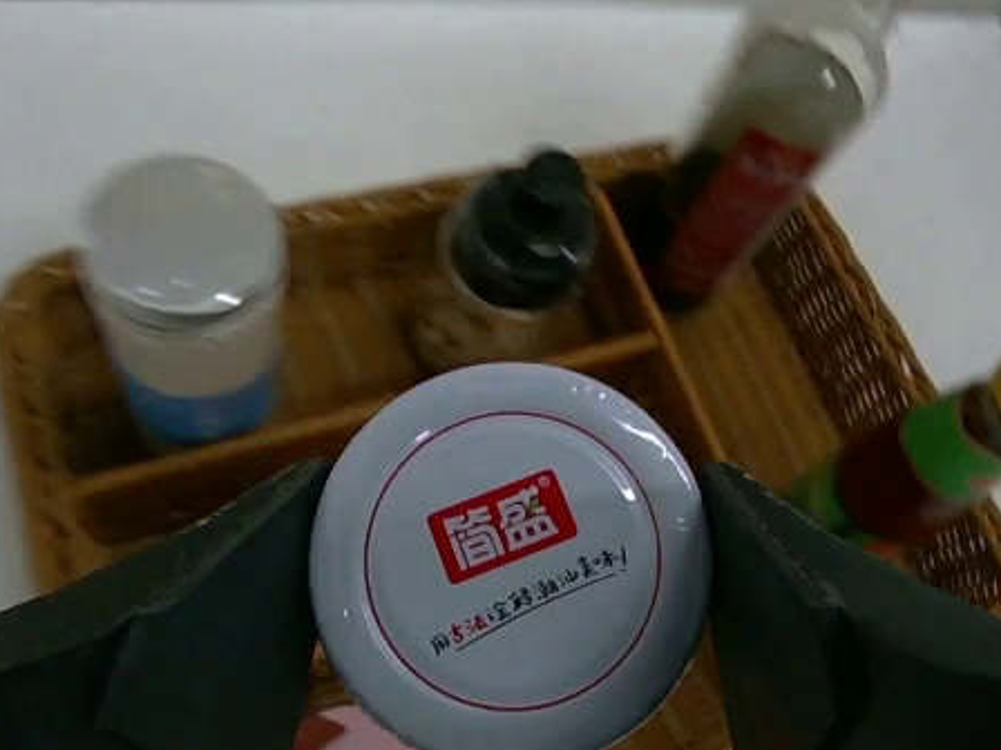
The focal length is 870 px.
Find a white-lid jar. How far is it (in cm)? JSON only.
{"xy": [184, 260], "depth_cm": 25.9}
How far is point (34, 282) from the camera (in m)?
0.342
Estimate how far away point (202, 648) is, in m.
0.095
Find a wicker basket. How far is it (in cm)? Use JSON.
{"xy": [785, 367], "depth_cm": 48.4}
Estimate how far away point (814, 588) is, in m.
0.088
